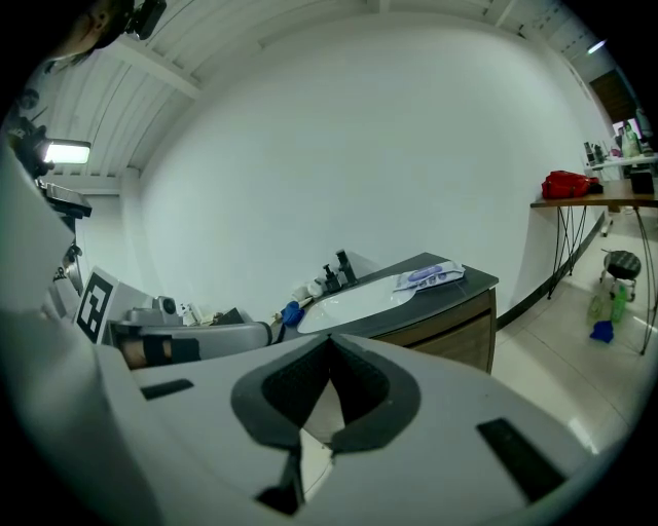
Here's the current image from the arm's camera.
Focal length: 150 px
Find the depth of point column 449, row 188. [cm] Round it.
Roughly 66cm.

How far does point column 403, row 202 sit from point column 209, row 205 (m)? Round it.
About 1.19m apart.

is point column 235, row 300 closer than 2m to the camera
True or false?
True

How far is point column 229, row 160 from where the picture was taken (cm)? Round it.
Its depth is about 79cm.

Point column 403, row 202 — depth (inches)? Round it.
28in or so.

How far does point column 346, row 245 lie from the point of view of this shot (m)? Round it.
It's about 0.78m away.

